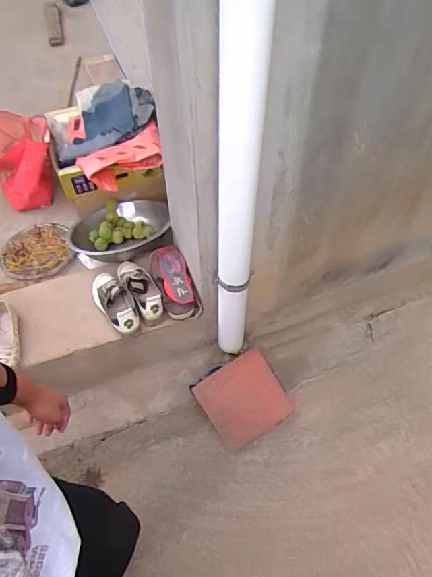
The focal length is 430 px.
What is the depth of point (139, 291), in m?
1.173
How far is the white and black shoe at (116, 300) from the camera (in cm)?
118.0
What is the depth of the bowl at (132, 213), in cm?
133.7
